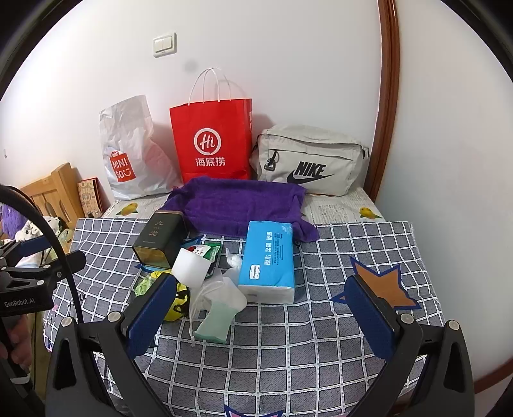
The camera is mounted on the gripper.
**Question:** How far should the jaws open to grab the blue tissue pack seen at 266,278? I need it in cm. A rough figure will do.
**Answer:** 8 cm

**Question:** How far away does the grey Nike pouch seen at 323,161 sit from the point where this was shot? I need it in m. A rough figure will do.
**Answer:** 0.56 m

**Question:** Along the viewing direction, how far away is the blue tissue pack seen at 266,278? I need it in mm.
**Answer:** 295 mm

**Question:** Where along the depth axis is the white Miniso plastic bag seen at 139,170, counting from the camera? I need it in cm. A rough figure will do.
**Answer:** 50 cm

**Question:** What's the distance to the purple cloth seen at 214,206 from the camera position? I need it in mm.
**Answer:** 542 mm

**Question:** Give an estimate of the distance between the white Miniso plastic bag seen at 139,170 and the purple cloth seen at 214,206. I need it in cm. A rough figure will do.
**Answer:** 26 cm

